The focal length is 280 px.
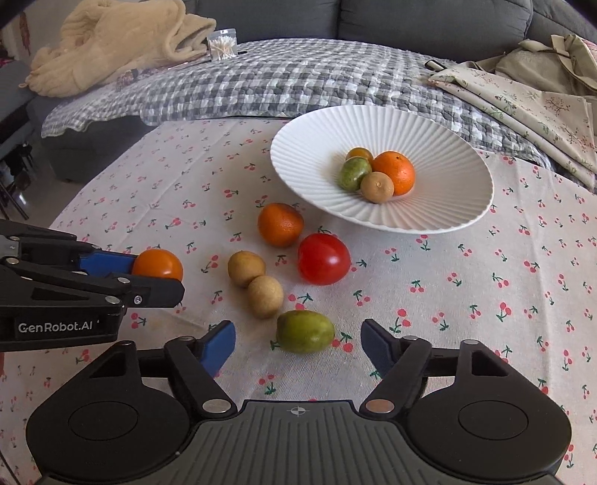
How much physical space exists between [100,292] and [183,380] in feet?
0.239

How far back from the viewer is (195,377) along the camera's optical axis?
6.8 centimetres

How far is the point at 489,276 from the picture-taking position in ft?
0.627

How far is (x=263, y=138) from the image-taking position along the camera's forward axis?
35.3cm

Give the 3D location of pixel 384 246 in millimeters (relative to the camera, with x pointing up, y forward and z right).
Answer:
(10, 221, 70)

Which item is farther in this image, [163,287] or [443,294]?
[443,294]

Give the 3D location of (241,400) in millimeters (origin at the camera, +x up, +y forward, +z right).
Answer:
(-87, 153, -35)

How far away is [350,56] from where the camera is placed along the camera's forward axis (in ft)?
1.497

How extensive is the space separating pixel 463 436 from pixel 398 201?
22.4 centimetres

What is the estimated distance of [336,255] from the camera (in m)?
0.189

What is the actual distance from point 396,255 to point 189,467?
0.206 meters

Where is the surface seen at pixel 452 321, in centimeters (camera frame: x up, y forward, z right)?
(-4.5, 17.3, 10.8)

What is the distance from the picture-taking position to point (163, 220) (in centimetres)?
26.8

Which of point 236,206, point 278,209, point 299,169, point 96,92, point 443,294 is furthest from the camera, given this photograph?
point 96,92

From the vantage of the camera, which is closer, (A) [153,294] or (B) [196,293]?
(A) [153,294]

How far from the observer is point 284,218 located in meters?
0.211

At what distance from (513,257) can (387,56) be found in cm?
57.2

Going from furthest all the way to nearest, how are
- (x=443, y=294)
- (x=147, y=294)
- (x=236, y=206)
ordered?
(x=236, y=206), (x=443, y=294), (x=147, y=294)

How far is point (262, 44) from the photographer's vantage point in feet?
2.143

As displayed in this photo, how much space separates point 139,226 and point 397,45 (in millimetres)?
801

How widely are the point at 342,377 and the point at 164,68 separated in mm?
1017

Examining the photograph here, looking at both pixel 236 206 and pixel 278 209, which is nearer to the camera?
pixel 278 209

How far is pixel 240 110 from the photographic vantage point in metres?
0.392
